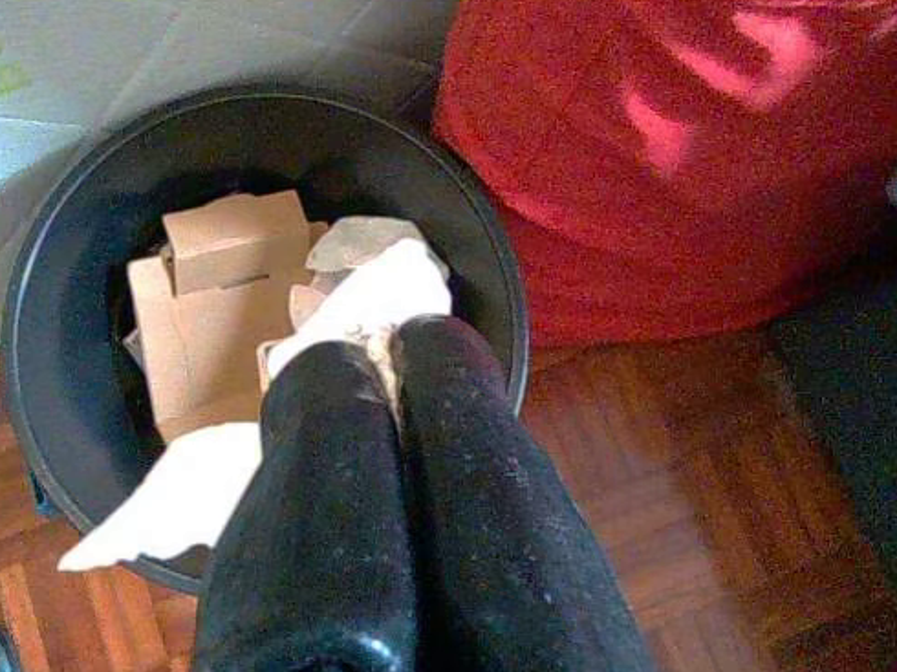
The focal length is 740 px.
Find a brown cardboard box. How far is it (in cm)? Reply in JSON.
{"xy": [202, 332], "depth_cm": 53.2}
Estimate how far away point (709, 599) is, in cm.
65.0
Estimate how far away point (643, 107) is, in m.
0.319
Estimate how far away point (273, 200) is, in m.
0.520
